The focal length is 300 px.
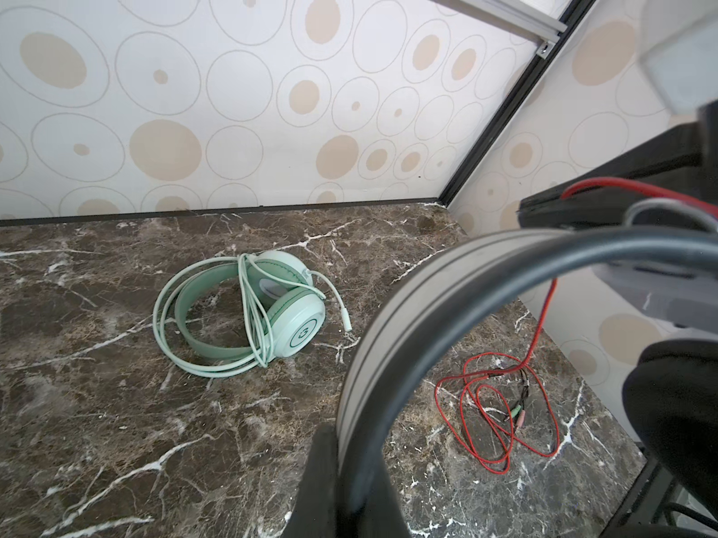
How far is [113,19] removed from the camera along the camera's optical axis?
1.129ft

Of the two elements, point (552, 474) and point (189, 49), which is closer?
point (189, 49)

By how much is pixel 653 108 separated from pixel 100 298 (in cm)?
98.6

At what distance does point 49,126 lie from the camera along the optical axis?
0.384m

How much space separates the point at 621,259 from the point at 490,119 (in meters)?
0.877

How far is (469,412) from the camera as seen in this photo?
0.525m

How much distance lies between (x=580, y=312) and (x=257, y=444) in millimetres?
756

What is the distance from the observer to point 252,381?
0.417 meters

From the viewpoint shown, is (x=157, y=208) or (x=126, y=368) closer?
(x=126, y=368)

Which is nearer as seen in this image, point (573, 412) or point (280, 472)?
point (280, 472)

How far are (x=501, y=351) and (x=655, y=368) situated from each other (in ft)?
1.830

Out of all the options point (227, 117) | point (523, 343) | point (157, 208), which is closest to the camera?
point (227, 117)

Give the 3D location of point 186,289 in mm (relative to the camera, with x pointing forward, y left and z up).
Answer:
(405, 240, -27)

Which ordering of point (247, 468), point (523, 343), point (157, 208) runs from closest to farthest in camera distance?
point (247, 468), point (157, 208), point (523, 343)

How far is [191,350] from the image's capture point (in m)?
0.409

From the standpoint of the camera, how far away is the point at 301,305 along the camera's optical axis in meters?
0.405

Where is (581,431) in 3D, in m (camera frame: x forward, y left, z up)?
(0.594, -0.420, -0.289)

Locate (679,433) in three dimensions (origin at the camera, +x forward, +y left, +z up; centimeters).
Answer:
(12.6, -12.6, -6.1)

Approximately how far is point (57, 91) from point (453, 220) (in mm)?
840

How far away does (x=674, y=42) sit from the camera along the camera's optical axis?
90 millimetres

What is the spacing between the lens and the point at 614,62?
2.062ft

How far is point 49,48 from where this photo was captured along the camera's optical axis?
33.4 cm

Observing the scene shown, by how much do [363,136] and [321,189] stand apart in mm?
148
